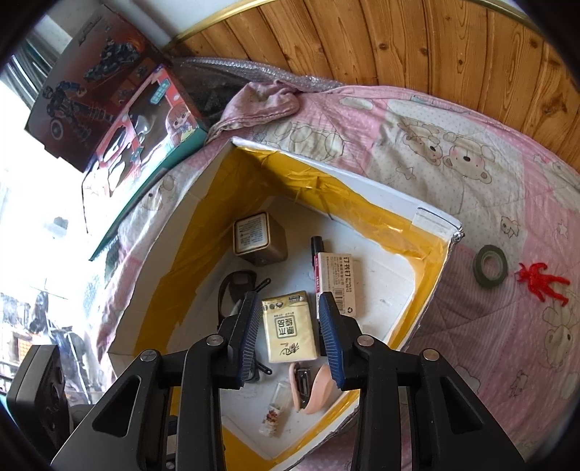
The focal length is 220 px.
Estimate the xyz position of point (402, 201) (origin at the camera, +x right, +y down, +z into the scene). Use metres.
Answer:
(0.074, -0.027, 0.130)

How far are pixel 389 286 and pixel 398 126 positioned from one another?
0.23 m

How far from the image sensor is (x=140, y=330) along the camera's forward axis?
220 millimetres

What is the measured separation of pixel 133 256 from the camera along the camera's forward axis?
0.38m

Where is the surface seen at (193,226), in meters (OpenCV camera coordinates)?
(-0.102, -0.017, 0.230)

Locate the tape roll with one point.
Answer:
(491, 266)

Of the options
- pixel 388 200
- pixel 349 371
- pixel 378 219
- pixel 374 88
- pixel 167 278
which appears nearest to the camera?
pixel 349 371

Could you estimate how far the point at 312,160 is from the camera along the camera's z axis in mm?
162

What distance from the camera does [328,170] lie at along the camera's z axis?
0.510 feet

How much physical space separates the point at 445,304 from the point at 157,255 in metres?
0.31

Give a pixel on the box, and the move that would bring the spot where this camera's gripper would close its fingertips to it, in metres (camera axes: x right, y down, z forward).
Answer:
(431,217), offset (0.090, -0.052, -0.010)

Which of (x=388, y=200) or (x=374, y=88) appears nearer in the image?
(x=388, y=200)

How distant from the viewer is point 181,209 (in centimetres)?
20.9

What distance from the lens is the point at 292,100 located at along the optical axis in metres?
0.36

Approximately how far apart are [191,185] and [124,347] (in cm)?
21.6

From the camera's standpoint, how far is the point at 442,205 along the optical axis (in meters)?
0.22

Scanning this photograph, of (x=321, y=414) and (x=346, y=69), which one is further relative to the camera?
(x=346, y=69)

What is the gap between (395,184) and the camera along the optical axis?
0.25 metres

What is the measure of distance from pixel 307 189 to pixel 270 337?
0.16 m
